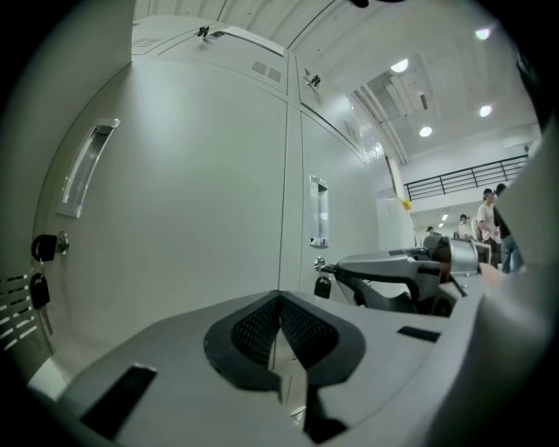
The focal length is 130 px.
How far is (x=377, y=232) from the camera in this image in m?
0.33

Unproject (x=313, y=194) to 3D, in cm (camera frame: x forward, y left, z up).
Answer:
(18.6, -5.2, 4.6)

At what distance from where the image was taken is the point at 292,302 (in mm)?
89

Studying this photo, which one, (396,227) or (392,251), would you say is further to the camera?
(396,227)

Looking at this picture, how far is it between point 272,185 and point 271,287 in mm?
116

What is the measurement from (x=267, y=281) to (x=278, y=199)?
0.09m

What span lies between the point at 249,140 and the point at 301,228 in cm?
12.7

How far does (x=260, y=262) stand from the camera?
0.433 ft

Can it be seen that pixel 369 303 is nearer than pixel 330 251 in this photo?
Yes

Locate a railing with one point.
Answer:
(463,179)

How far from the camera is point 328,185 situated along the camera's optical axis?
0.21m

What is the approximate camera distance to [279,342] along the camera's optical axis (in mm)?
129

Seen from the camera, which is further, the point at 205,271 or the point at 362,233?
the point at 362,233

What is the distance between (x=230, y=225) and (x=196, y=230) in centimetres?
3.1

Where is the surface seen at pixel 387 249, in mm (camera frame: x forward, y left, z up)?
(323, -327, -71)

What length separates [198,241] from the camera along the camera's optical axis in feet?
0.34

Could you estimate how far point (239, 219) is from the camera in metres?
0.13

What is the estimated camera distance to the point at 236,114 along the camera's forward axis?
13.5cm
